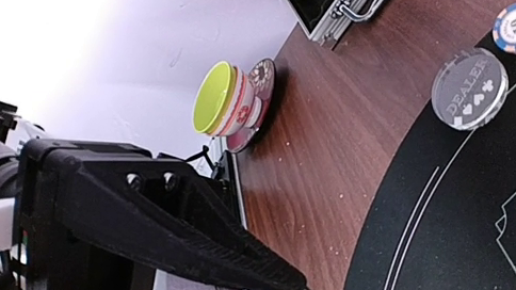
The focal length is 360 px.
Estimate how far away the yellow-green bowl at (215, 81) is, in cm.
53.3
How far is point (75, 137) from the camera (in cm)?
65.6
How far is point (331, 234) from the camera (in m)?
0.33
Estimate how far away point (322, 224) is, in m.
0.34
